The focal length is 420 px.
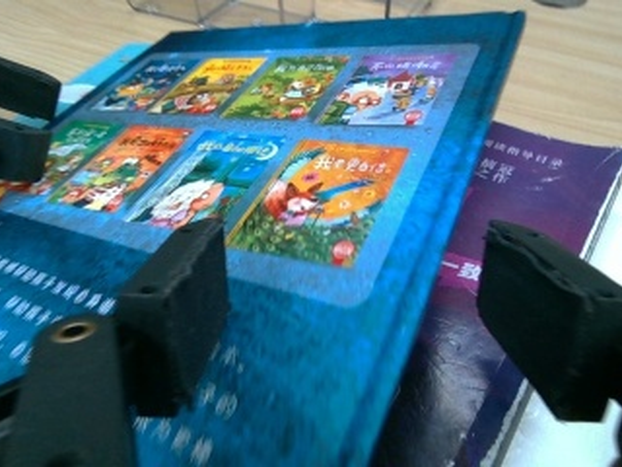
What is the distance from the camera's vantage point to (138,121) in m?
0.20

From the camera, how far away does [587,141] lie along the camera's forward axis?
245 millimetres

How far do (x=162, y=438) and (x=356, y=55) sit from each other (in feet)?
0.57

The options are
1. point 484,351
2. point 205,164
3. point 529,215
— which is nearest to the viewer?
point 484,351

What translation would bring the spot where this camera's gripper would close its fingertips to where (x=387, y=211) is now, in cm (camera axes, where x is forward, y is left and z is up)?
(0.8, -1.1, 1.3)

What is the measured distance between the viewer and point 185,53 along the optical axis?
24.2 centimetres

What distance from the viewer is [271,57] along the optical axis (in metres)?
0.21

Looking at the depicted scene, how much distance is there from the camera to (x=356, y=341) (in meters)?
0.09

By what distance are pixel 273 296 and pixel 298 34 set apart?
170mm

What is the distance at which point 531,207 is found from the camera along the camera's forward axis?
0.14 meters

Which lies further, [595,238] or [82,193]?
[82,193]

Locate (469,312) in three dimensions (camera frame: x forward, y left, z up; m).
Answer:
(0.122, -0.046, -0.023)

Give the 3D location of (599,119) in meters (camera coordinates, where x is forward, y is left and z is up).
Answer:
(0.256, -0.179, 0.070)

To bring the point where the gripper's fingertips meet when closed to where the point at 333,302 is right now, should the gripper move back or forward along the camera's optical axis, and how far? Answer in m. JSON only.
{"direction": "back", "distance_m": 0.020}

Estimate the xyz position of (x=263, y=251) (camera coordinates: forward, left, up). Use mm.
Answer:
(122, 14, -5)

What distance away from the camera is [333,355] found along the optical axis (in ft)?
0.28

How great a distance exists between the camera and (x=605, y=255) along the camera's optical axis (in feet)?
0.49

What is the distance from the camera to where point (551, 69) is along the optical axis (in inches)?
11.45

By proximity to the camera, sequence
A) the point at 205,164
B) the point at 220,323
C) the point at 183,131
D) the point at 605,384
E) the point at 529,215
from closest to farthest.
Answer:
1. the point at 605,384
2. the point at 220,323
3. the point at 529,215
4. the point at 205,164
5. the point at 183,131

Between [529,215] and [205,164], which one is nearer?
[529,215]

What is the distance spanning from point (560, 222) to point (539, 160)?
0.03 meters

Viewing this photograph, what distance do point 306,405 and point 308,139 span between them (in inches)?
4.10

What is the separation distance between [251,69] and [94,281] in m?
0.13

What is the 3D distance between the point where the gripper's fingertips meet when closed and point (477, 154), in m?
0.06

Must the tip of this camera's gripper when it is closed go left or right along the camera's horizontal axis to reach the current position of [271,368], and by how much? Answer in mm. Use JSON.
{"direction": "left", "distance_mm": 20}

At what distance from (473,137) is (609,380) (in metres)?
0.09

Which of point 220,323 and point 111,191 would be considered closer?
point 220,323
